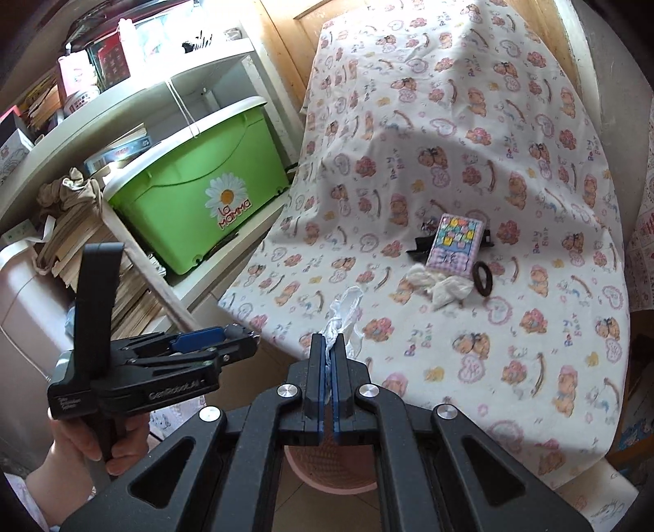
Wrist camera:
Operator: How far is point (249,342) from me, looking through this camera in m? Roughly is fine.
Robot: 0.21
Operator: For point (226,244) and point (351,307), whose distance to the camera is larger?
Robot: point (226,244)
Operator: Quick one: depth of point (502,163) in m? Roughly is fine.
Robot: 0.21
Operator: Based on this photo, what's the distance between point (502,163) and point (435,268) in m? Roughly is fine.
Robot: 0.15
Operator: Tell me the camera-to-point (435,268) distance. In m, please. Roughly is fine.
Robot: 0.26
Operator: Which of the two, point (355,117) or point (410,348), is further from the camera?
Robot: point (355,117)
